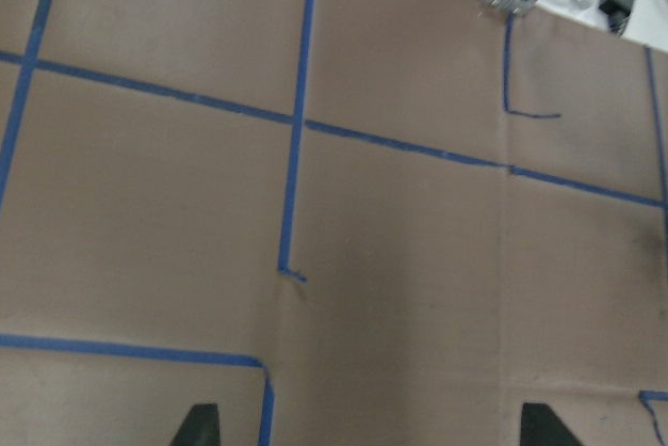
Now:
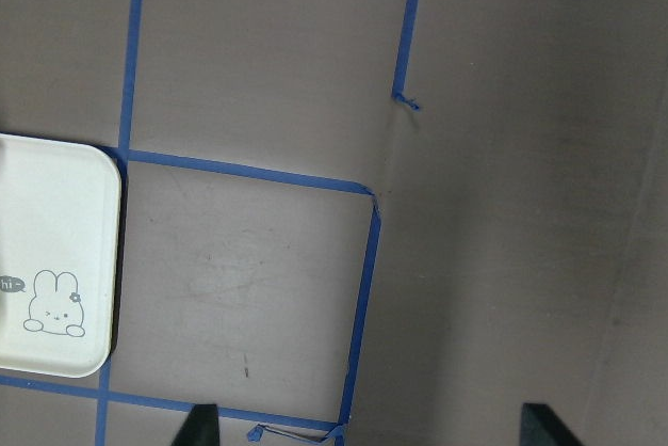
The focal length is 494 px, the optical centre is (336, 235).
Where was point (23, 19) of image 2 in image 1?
out of view
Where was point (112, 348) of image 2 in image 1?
out of view
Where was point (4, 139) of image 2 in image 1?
out of view
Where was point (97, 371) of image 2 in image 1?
out of view
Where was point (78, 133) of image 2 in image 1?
out of view
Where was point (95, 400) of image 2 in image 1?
out of view
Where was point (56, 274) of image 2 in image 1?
out of view
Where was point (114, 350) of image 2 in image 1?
out of view
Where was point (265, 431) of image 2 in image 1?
out of view
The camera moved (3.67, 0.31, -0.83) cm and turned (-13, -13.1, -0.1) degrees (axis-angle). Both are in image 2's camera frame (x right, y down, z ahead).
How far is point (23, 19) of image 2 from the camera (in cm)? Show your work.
Match in image 1: out of view, so can't triangulate
Depth by eye ≈ 43.6 cm
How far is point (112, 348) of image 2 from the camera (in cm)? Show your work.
Match in image 1: out of view, so can't triangulate
Depth by eye ≈ 48.3 cm
